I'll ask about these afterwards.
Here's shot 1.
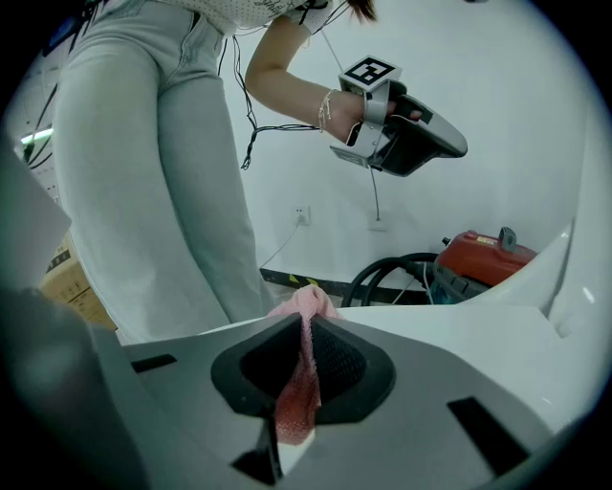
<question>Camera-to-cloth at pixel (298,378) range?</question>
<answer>9.0 cm</answer>
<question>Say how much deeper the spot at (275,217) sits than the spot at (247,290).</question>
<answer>39.1 cm</answer>
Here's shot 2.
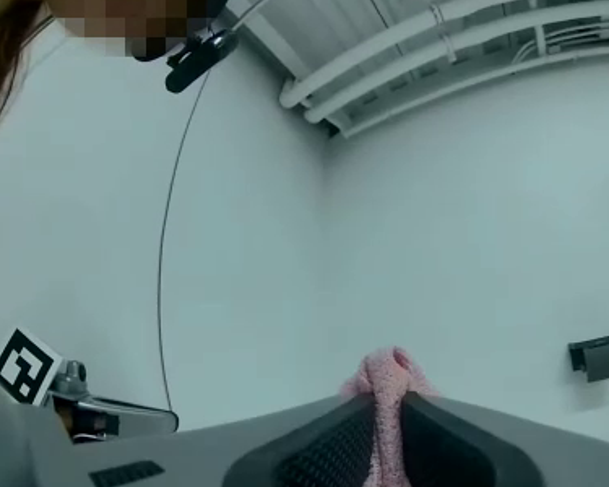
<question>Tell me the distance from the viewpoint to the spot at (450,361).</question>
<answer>71.9 cm</answer>
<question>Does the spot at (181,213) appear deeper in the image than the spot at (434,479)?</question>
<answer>Yep</answer>
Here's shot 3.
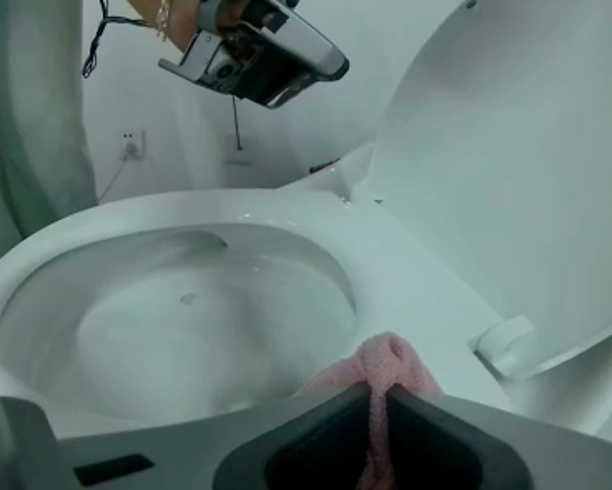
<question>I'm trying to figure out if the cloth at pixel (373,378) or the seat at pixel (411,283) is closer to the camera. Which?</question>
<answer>The cloth</answer>
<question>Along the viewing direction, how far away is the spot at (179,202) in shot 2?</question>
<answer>92.7 cm</answer>
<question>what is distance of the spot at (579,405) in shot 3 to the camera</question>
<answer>5.9 cm</answer>
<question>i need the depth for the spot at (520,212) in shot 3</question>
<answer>14.1 cm</answer>
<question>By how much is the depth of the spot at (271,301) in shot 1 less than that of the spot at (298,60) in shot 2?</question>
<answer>95.7 cm</answer>
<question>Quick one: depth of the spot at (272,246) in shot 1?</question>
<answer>78.7 cm</answer>
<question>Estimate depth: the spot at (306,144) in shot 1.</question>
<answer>54.5 cm</answer>
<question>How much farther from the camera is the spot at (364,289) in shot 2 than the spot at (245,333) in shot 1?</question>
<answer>105.4 cm</answer>
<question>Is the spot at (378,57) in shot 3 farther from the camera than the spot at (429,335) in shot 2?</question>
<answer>Nope</answer>
